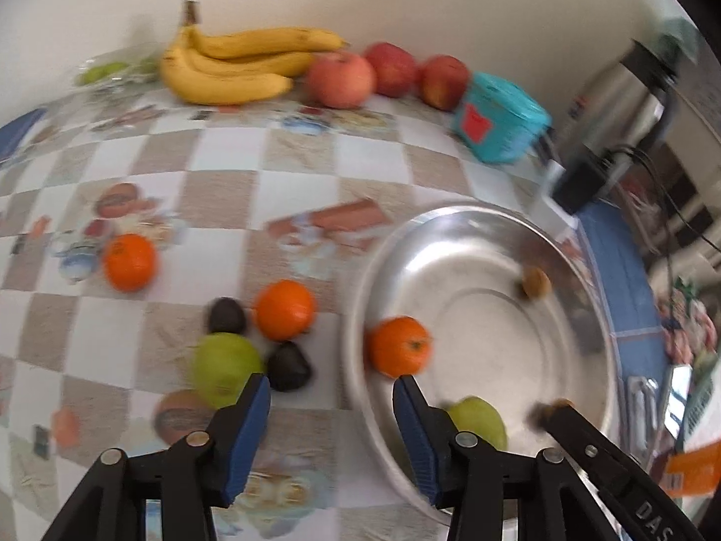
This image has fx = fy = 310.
Looking from the camera, where would a wedge on the green fruit near (473, 415) stop it from drifting sideways into the orange near (286, 307), right or left? Return JSON.

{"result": "left"}

A robot computes the horizontal offset from the green fruit near (473, 415) to the orange near (286, 307) in image pixels, with x increasing rightward. Is that offset positive or negative? Return JSON.

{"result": "negative"}

If the orange near (286, 307) and the teal box near (498, 121) were each laid flat in a case, which would need the shorter case, the teal box near (498, 121) or the orange near (286, 307)? Return JSON.

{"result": "the orange"}

When resizing the outline of the orange near (286, 307) to match the teal box near (498, 121), would a scale factor below 1 be an error? Return JSON.

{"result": "yes"}

